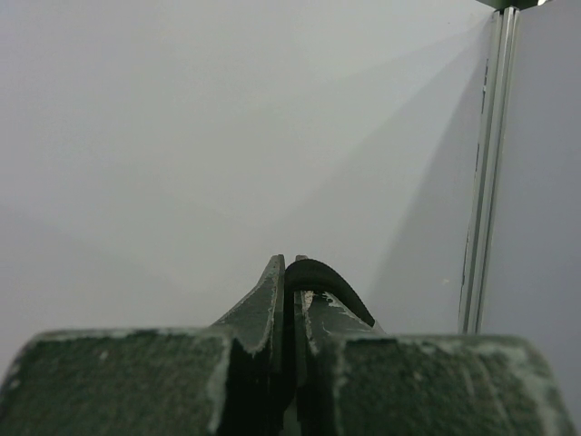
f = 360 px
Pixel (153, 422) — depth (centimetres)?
Maybe 2.9 centimetres.
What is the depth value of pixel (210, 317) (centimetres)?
Looks like 41.2 centimetres.
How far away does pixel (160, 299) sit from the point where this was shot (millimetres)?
The depth is 381 millimetres.
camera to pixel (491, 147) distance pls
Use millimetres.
About 659 millimetres from the camera.
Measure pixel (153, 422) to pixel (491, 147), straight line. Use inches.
Estimated: 29.5 inches.
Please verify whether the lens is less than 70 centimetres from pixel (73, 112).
yes
